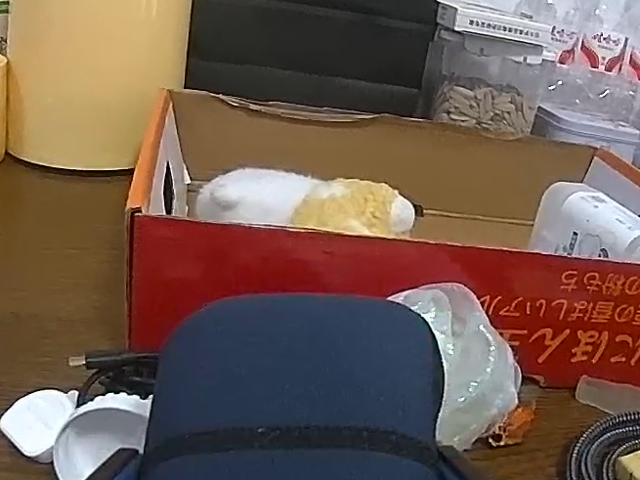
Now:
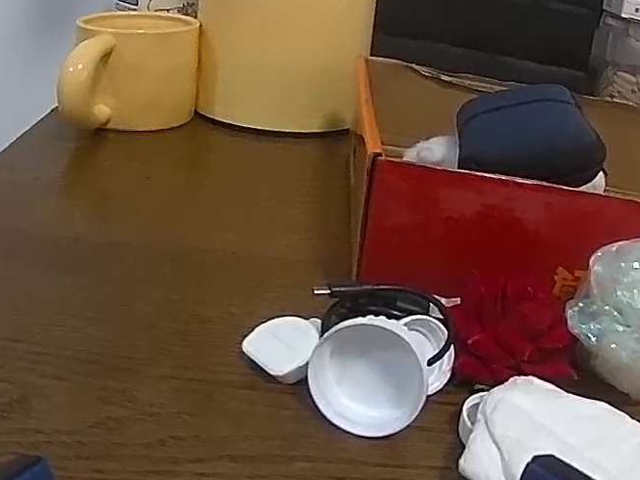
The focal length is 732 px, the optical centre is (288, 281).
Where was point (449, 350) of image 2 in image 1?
hidden
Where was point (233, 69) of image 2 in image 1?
[40, 108]
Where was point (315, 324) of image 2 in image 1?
[72, 397]
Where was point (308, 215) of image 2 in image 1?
[101, 265]
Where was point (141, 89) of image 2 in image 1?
out of view
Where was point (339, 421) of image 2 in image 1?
out of view
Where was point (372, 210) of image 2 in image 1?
[137, 270]
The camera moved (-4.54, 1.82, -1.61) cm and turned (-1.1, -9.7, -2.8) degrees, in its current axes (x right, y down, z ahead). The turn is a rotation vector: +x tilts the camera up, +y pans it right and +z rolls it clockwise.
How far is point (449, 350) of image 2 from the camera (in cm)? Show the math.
Same point in image 1: hidden, so can't triangulate
Depth ≈ 27.0 cm
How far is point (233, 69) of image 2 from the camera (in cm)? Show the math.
Same point in image 1: (40, 108)
Lens distortion: too large to triangulate
Depth ≈ 53.1 cm
